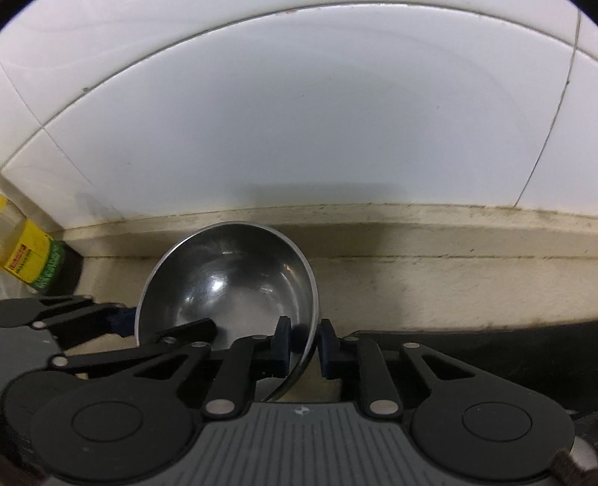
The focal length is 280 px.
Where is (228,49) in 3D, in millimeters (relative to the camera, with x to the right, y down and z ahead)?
(-32, -92, 93)

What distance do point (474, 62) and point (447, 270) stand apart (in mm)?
144

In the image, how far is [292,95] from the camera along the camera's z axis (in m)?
0.114

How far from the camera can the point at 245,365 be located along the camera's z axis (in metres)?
0.076

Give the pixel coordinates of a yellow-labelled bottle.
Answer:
[34,258]

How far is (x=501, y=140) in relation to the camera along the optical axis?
109 millimetres

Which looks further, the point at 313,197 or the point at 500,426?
the point at 313,197

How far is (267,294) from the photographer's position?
0.153 meters

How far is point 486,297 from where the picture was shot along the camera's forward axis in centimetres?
16.6

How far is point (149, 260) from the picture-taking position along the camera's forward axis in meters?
0.252

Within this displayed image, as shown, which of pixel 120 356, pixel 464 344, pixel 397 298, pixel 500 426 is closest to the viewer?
pixel 500 426

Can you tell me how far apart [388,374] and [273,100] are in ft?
0.406

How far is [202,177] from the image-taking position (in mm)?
170

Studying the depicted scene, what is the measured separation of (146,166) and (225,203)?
0.064 meters

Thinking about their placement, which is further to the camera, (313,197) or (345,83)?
(313,197)

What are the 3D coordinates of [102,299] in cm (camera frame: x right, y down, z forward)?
(-21.4, 4.3, 24.3)

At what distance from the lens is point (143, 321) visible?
5.58 inches

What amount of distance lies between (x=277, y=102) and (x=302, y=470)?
0.455 feet

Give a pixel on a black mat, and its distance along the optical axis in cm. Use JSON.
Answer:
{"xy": [505, 348], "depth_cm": 14.1}
